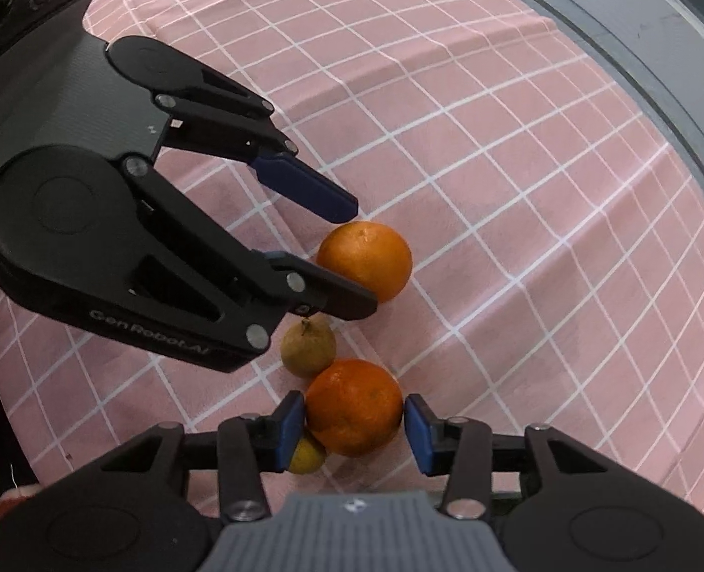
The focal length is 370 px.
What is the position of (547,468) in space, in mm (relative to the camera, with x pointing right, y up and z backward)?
(41, -37, -64)

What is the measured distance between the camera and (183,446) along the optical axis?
0.084 metres

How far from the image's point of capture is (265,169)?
15.4cm

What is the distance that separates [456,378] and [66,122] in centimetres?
19.5

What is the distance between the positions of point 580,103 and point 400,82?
15.6cm

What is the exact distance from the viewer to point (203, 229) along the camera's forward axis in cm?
10.2

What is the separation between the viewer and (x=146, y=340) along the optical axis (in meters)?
0.084

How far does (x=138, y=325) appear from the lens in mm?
79

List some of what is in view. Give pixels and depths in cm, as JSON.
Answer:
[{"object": "small brown pear", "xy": [308, 351], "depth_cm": 16.8}, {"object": "small yellow fruit", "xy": [306, 458], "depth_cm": 15.1}]

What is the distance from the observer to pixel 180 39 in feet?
0.806

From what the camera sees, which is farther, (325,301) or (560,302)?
(560,302)

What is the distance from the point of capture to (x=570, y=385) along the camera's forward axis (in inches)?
7.25

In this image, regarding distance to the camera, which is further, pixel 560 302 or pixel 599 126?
pixel 599 126

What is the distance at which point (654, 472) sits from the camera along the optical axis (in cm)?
16.7

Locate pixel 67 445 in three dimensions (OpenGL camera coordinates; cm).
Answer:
(-17.5, -9.3, -16.4)

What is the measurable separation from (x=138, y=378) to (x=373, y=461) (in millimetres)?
133

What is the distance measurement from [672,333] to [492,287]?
157mm

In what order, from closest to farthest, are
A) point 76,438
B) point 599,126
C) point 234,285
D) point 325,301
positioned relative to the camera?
point 234,285 → point 325,301 → point 76,438 → point 599,126
